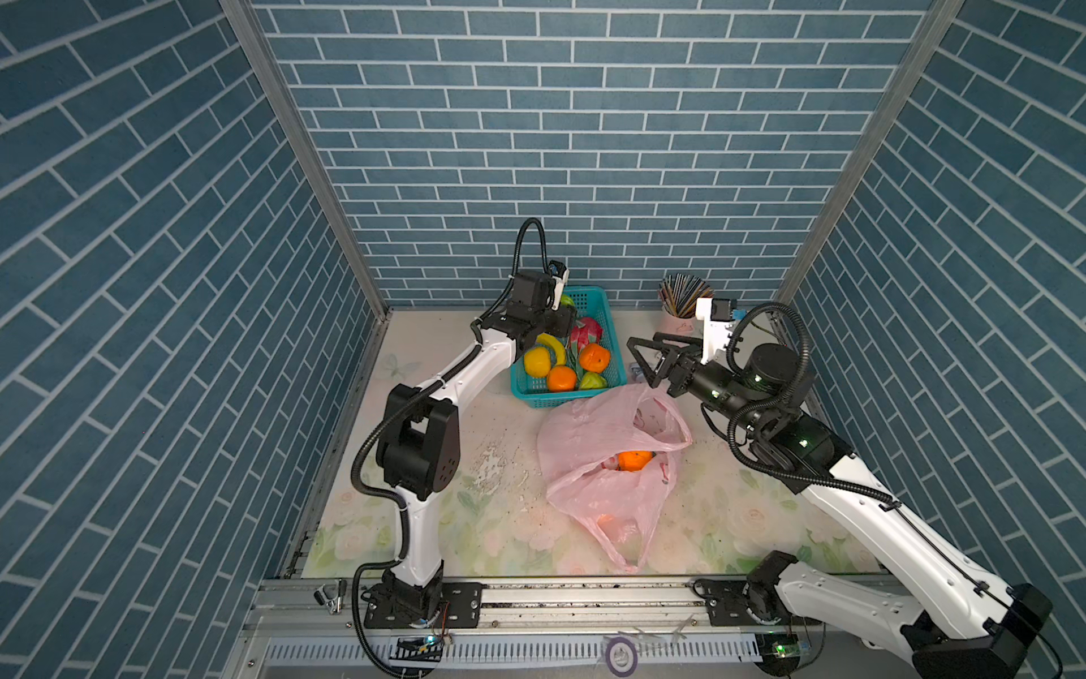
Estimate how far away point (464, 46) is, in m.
0.759
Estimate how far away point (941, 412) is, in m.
0.735
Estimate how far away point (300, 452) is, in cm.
89.5
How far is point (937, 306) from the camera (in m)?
0.739
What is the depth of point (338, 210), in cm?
99.5
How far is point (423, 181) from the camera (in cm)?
96.4
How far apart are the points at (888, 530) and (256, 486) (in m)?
0.961
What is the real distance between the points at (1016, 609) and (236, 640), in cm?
107.4
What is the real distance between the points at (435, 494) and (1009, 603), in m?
0.616
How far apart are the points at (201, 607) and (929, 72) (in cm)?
153.9
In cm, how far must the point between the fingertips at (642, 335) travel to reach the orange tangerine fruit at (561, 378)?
42.8
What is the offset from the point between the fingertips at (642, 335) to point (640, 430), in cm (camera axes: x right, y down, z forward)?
1.5, 16.6, 9.7
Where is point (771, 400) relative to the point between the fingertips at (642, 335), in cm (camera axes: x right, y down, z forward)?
12.3, 8.0, -15.0
